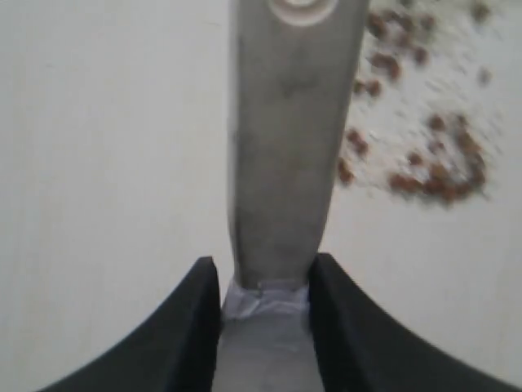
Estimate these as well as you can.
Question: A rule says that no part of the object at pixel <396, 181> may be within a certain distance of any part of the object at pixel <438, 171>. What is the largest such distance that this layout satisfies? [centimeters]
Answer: Approx. 1.3 cm

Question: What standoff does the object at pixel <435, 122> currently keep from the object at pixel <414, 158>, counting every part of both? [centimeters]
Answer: Approx. 1.6 cm

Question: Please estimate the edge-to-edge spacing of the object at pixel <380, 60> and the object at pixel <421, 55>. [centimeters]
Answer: Approx. 1.0 cm

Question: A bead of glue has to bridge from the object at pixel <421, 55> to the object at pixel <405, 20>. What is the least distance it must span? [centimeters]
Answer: Approx. 0.9 cm

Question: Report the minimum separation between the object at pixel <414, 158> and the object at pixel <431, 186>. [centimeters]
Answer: Approx. 0.9 cm

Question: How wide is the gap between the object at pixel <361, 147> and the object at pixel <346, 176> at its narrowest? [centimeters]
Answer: Approx. 0.8 cm

